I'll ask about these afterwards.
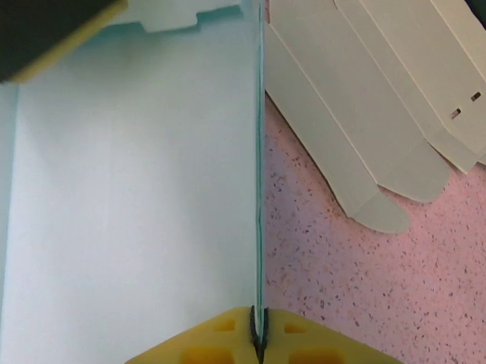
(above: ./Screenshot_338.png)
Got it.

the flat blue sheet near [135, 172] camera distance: 14.8cm
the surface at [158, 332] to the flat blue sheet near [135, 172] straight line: 6.2cm
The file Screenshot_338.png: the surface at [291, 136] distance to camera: 24.8cm
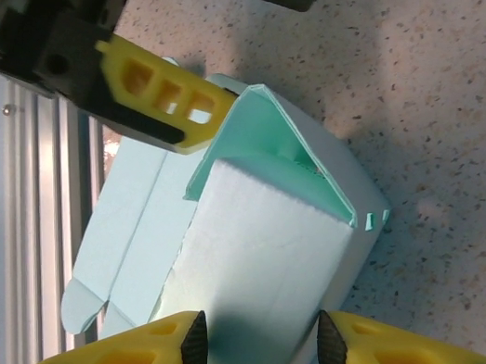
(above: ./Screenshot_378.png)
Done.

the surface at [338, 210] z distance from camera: 8.5cm
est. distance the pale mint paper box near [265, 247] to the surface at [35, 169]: 28.9cm
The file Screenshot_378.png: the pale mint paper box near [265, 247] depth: 9.0cm
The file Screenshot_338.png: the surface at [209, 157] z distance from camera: 14.6cm
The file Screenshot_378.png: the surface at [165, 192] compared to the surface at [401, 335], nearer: the surface at [401, 335]
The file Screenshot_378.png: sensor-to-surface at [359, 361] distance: 6.2cm
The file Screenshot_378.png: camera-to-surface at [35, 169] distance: 31.3cm
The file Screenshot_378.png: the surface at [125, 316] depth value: 24.5cm
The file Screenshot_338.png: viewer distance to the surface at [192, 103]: 15.1cm
